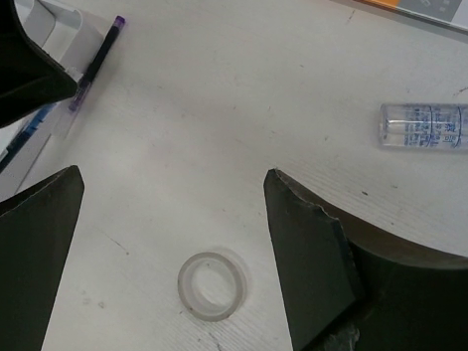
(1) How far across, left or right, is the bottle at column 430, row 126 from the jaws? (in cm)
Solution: Maybe 17.6 cm to the right.
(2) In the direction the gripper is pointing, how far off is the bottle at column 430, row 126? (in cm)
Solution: I'd say 9.6 cm.
